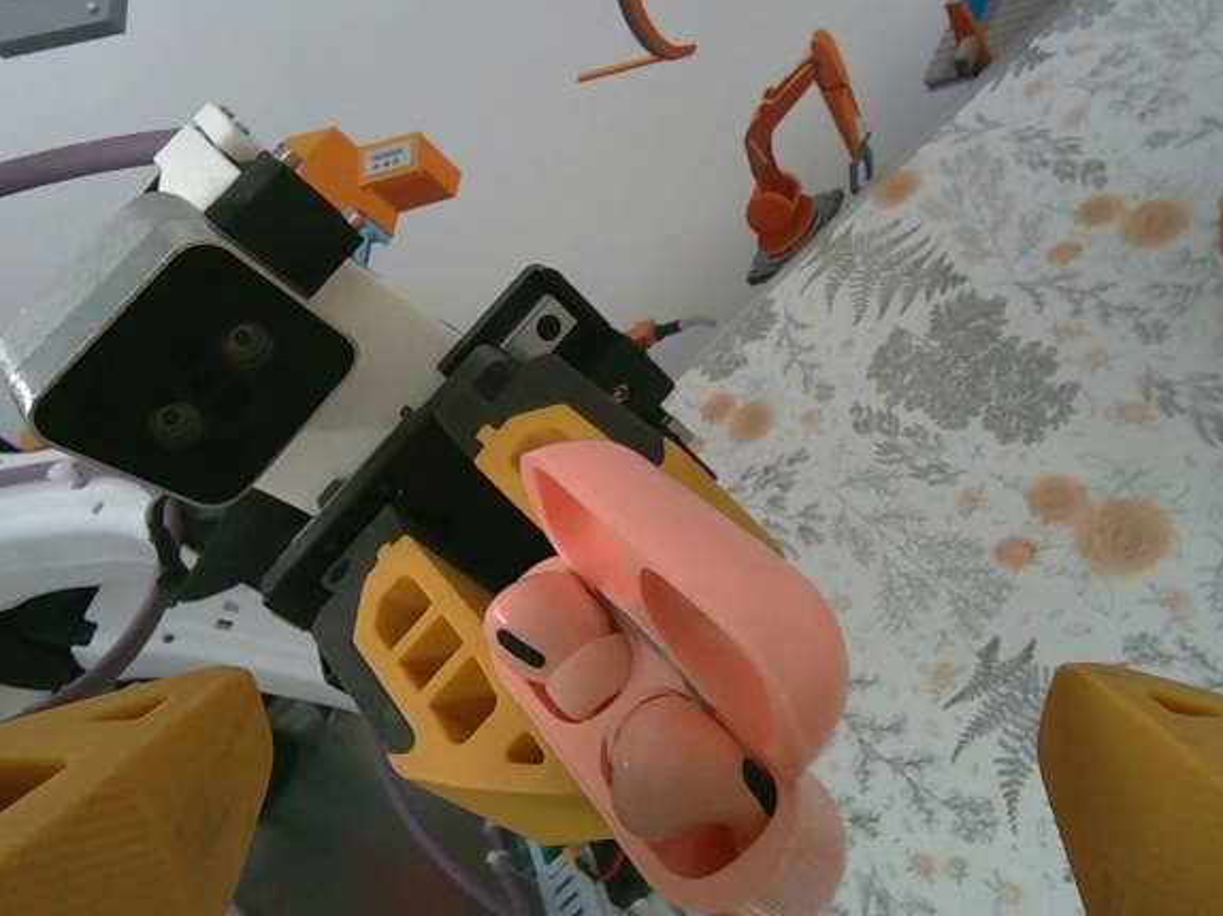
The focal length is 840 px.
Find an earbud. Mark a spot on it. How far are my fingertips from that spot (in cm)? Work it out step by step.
Where the fingertips would meet: at (655, 708), depth ≈ 9.4 cm
Earbud: at (682, 776), depth ≈ 9.6 cm
Ahead = object depth − fingertip depth = 9.6 − 9.4 = 0.2 cm
Right of the fingertips ≈ 0.3 cm
Down from the fingertips ≈ 0.9 cm
Straight-line distance = √(ahead² + right² + down²) = √(0.2² + 0.3² + 0.9²) = 1.0 cm
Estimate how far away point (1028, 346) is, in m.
0.550
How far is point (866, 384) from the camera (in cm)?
61.5
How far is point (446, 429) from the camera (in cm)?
16.6
